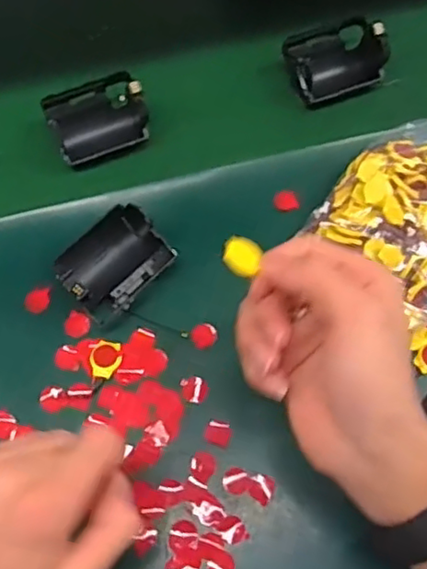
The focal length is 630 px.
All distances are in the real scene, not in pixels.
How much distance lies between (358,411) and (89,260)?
0.212 m

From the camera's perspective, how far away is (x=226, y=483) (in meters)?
0.370

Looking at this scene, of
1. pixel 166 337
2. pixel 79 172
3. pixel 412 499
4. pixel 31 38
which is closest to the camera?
pixel 412 499

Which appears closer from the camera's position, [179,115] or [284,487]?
[284,487]

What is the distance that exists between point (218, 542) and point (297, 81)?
1.190 feet

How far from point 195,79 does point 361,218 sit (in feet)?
0.642

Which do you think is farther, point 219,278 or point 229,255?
point 219,278

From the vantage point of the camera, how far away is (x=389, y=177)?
1.419 ft

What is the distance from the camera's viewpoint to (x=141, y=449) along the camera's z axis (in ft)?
1.240

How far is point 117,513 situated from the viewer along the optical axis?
27.9 centimetres

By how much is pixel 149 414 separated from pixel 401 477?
16.3 cm

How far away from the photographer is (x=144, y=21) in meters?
0.661

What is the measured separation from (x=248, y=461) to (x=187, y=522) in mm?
51

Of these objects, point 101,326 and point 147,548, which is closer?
point 147,548

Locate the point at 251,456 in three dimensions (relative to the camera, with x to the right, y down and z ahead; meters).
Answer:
(0.023, 0.105, 0.376)

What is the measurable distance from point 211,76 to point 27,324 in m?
0.254

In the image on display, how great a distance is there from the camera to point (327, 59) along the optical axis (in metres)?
0.517

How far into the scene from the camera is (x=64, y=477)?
25.8 centimetres

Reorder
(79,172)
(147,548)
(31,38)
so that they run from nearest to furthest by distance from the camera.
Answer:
(147,548), (79,172), (31,38)

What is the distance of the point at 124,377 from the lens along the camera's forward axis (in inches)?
15.67

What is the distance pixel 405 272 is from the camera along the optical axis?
40.0 centimetres

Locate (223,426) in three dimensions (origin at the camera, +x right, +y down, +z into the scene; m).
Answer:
(0.006, 0.088, 0.384)

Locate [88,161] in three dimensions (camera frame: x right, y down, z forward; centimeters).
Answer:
(-9.3, -9.1, 47.6)
